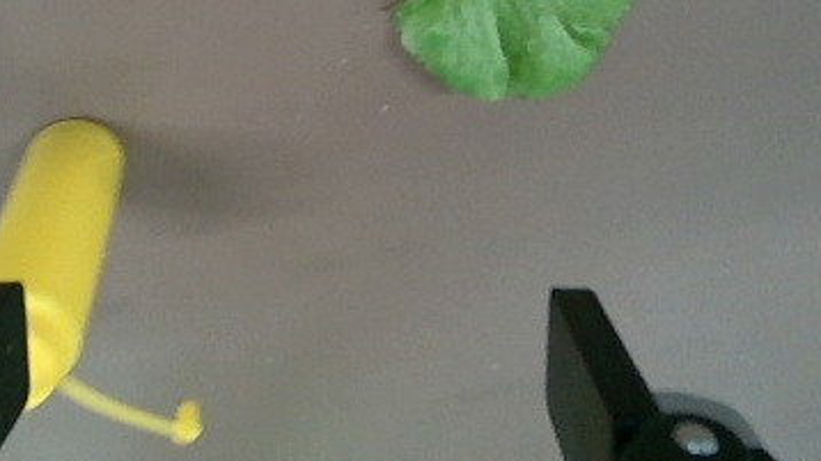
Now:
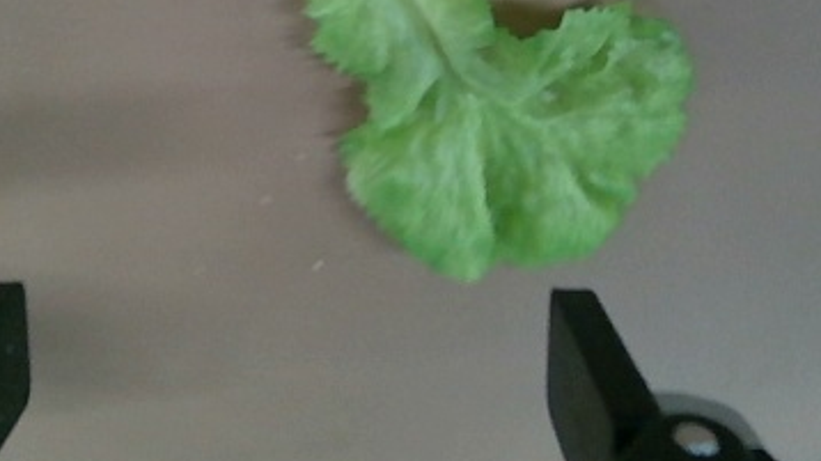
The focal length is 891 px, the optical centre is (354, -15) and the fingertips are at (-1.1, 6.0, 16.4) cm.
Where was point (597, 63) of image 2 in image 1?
out of view
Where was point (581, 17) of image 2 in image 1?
out of view
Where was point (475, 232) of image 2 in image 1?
[495, 66]
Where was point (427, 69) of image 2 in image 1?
out of view
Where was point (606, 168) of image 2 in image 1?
[585, 19]
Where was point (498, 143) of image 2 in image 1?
[505, 5]
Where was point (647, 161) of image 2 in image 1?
[614, 12]
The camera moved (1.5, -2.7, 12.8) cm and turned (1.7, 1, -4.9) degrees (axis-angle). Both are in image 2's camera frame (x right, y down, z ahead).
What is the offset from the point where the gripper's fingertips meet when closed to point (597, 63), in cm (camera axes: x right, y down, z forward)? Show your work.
In image 1: out of view, so can't triangulate
Depth by eye ≈ 29.6 cm
Right of the camera = (x - centre x) × depth / focal length = (597 - 354) × 29.6 / 891 = 8.1 cm
Down from the camera = (y - centre y) × depth / focal length = (63 - (-15)) × 29.6 / 891 = 2.6 cm
Offset = (right, down, depth) - fingertips = (8.1, 2.6, 29.6) - (-1.1, 6.0, 16.4) = (9.2, -3.4, 13.2) cm
Between the fingers? no
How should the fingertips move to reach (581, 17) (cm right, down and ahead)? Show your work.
In image 1: out of view, so can't triangulate
Depth by eye ≈ 27.5 cm
Right of the camera = (x - centre x) × depth / focal length = (581 - 354) × 27.5 / 891 = 7.0 cm
Down from the camera = (y - centre y) × depth / focal length = (17 - (-15)) × 27.5 / 891 = 1.0 cm
Offset = (right, down, depth) - fingertips = (7.0, 1.0, 27.5) - (-1.1, 6.0, 16.4) = (8.1, -5.0, 11.1) cm
Between the fingers? no
